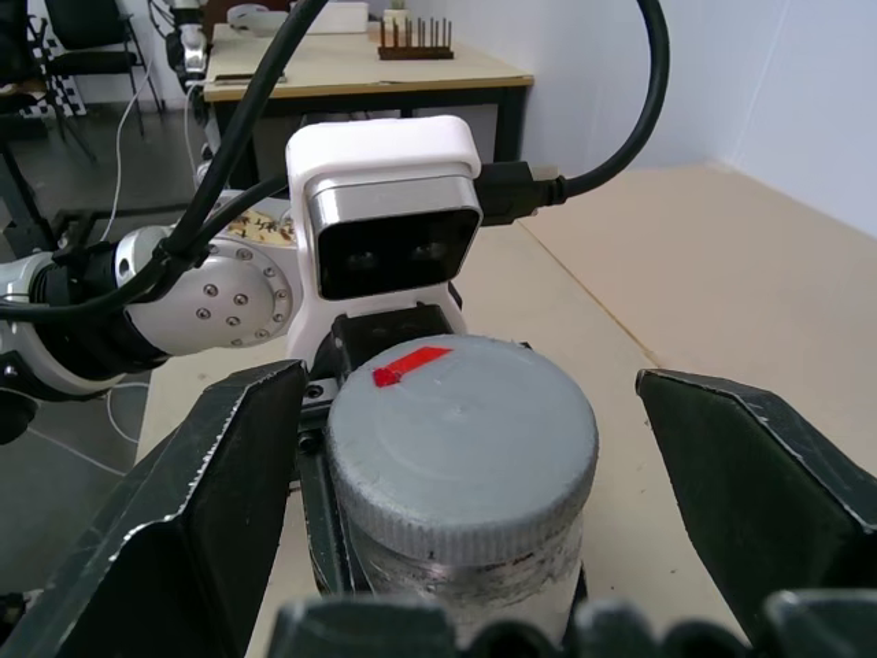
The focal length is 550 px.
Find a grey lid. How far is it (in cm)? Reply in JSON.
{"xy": [463, 462], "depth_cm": 8.6}
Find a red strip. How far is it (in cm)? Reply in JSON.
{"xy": [388, 376], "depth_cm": 10.3}
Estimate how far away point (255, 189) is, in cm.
16.3
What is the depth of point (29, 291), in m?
0.232
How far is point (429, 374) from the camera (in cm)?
10.3
